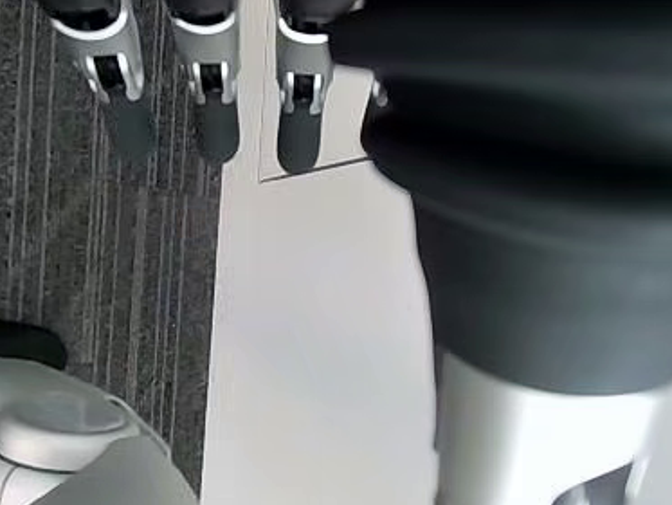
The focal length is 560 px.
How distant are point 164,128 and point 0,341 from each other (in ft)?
0.99

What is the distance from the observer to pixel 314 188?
1.814 ft

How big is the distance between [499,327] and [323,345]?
48.0 centimetres

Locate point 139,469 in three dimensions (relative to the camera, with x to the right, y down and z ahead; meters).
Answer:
(-0.076, 0.084, 0.209)

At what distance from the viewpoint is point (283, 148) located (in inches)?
6.75

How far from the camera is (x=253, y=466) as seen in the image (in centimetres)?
61.4

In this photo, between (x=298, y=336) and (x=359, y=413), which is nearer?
(x=359, y=413)

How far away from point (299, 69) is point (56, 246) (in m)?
0.54

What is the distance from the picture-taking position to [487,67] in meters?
0.05

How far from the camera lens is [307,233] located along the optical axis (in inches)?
22.02

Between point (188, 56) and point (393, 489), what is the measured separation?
1.241ft

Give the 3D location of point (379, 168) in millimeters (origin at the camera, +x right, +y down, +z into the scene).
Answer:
(4, -8, 56)

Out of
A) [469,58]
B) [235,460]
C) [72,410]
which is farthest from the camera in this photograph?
[235,460]

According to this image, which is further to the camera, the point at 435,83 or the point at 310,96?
the point at 310,96

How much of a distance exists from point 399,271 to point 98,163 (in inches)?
15.11

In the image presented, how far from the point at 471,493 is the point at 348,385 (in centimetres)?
44.1

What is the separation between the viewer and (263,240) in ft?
2.07

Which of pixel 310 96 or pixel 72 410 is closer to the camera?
pixel 310 96

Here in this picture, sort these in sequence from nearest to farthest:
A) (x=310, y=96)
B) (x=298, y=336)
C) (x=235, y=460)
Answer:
(x=310, y=96), (x=298, y=336), (x=235, y=460)

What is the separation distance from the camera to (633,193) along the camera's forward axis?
43 mm

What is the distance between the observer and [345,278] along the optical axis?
50.5 centimetres

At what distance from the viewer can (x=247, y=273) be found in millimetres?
652

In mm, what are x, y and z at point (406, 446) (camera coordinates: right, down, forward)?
(52, 149, 428)
